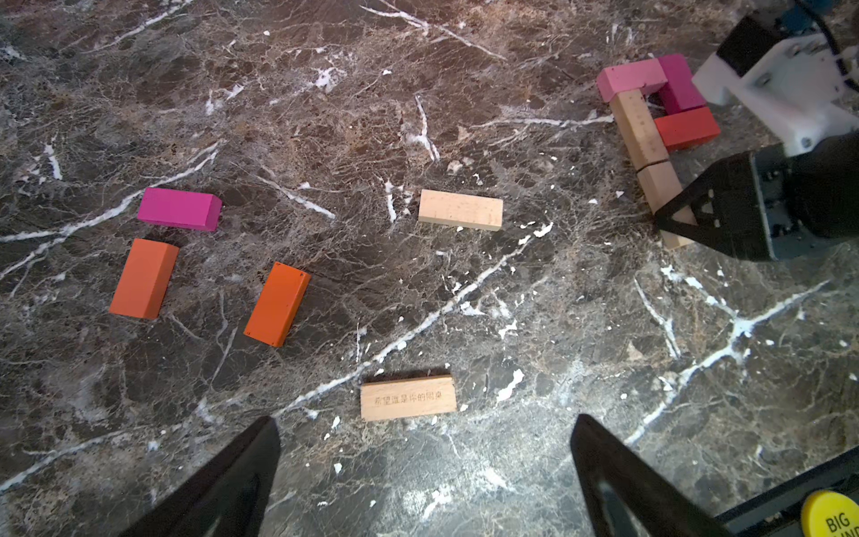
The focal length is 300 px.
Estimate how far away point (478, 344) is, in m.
0.260
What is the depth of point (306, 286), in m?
0.263
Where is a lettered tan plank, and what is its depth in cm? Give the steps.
Location: (407, 398)
Endpoints: (360, 402), (455, 393)
Apparent size = √((455 − 360)² + (402 − 393)²) = 95 px
Physical size ≈ 7.4 cm
Distance from the camera = focal length × physical size / apparent size = 300 × 7.4 / 95 = 23.4 cm
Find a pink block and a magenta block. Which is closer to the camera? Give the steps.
Pink block: pixel (168, 207), depth ≈ 26.3 cm
Magenta block: pixel (681, 97), depth ≈ 30.3 cm
Depths: 26.3 < 30.3
Answer: pink block
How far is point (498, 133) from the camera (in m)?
0.305
